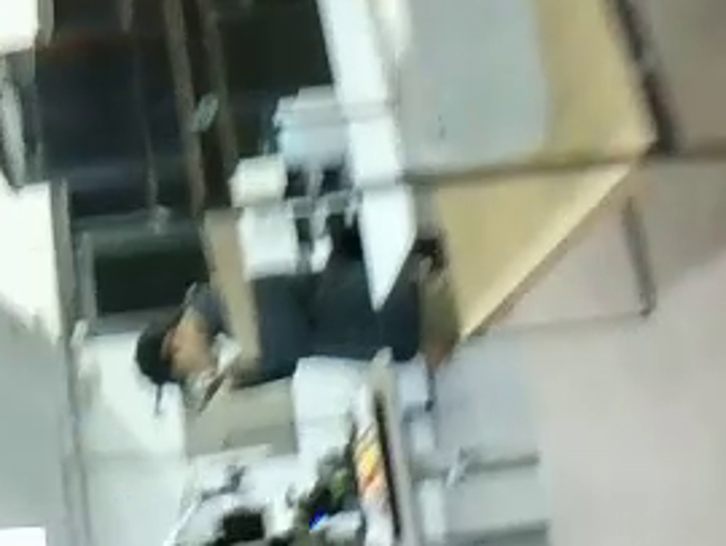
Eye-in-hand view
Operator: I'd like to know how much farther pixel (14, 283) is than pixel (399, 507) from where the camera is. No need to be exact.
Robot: Around 9 ft, I think.
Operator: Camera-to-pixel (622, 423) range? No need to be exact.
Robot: 3 ft or so.
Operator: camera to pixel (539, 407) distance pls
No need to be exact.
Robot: It's about 4 ft away.
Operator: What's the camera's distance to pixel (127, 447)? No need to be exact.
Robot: It's about 19 ft away.
